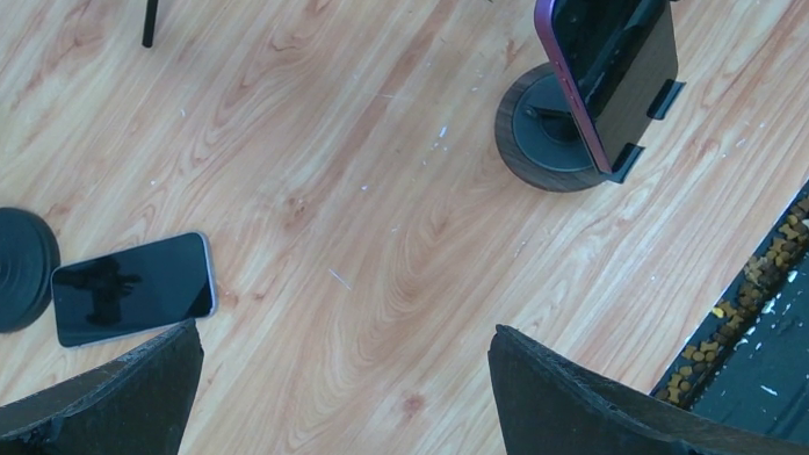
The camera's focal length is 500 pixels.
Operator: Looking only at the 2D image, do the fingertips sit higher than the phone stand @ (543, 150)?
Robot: no
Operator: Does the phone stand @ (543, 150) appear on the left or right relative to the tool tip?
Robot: right
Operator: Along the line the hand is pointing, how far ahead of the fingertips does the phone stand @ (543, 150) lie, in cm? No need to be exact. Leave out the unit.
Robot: 20
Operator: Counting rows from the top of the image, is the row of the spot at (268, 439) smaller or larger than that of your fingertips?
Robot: larger
